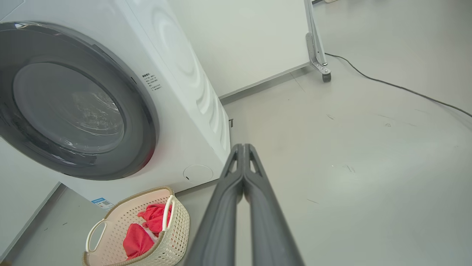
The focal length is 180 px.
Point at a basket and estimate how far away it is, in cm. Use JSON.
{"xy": [166, 252], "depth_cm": 47.6}
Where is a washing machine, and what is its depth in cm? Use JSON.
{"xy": [108, 120], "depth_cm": 54.4}
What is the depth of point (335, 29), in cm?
150.3
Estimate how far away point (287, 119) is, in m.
0.85
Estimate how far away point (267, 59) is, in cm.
107.2
